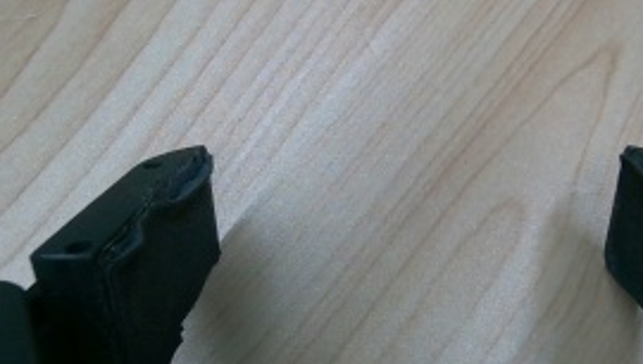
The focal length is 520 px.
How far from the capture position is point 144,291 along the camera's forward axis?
0.07 m

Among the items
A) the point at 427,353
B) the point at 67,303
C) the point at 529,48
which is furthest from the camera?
the point at 529,48

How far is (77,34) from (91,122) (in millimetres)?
27

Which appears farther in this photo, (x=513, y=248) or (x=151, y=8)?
(x=151, y=8)

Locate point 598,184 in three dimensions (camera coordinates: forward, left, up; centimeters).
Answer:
(10.4, -5.9, 0.0)

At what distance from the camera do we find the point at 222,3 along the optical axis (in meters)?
0.13

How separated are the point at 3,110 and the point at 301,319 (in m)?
0.09

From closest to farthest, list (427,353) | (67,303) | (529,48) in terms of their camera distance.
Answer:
(67,303) < (427,353) < (529,48)

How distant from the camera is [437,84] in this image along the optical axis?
0.12 meters

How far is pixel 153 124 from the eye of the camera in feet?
0.40

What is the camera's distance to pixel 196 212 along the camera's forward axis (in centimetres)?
8.8

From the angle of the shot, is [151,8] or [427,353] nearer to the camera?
[427,353]

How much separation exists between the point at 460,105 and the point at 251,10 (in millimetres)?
58

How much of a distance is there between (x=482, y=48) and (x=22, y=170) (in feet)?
0.35

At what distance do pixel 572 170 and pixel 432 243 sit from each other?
0.04m

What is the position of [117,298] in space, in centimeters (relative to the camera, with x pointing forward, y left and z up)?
(6.8, 2.5, -1.5)

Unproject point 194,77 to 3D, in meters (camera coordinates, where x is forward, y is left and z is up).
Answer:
(0.126, 0.029, 0.025)

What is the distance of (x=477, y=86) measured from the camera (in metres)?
0.12

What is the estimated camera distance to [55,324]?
0.07 meters

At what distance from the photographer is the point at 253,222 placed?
0.358ft

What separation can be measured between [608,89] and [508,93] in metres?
0.02

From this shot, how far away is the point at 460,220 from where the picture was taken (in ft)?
0.34
